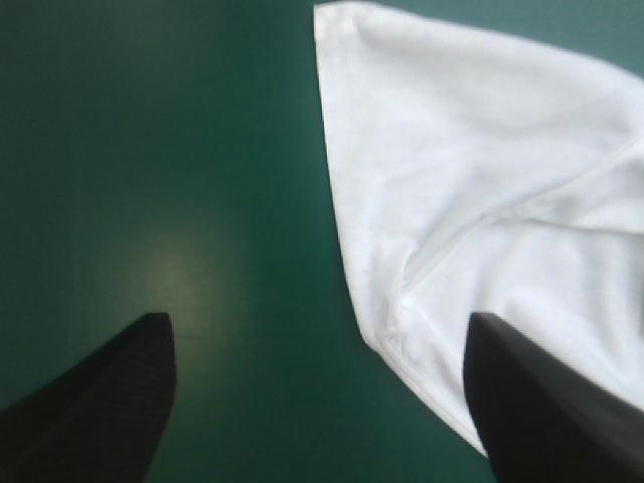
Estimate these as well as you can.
### For the next grasp on the cloth at x=486, y=150, shift left or shift right?
a) left
b) right
b

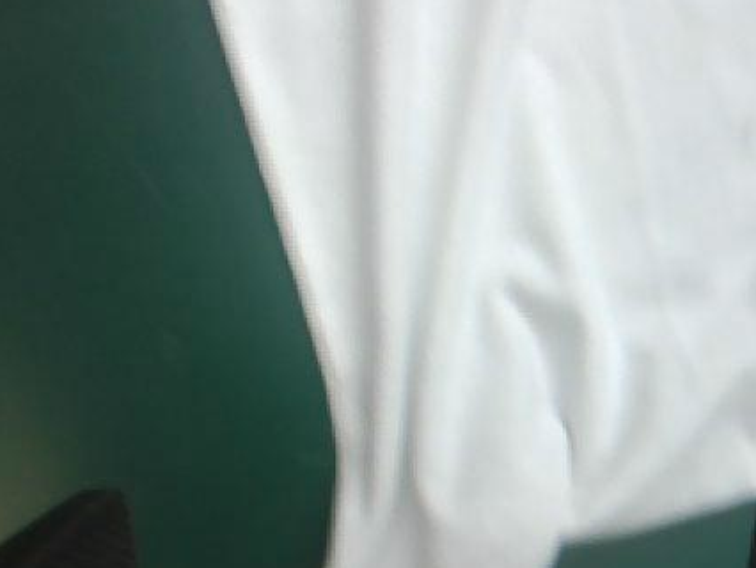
### For the next grasp on the cloth at x=646, y=213, shift left or shift right?
a) right
b) left
a

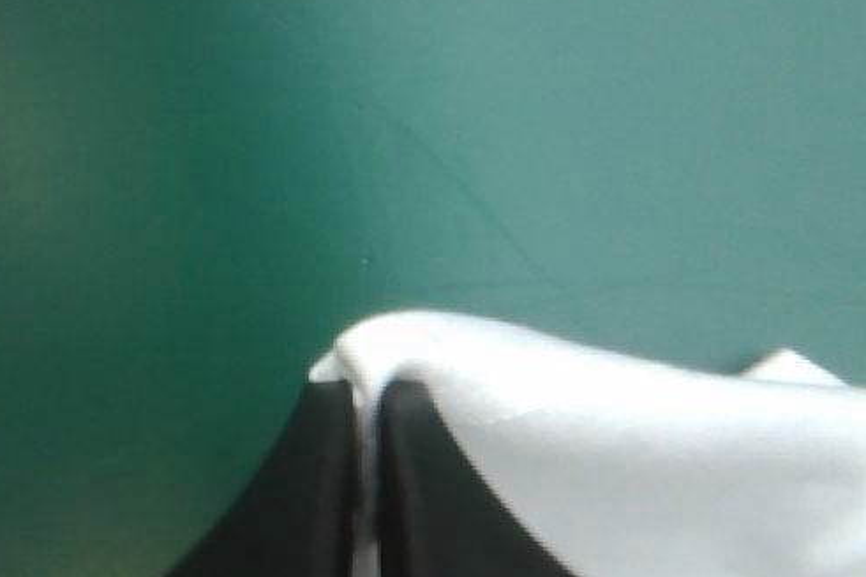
### For the next grasp on the cloth at x=750, y=512, shift left or shift right?
a) right
b) left
a

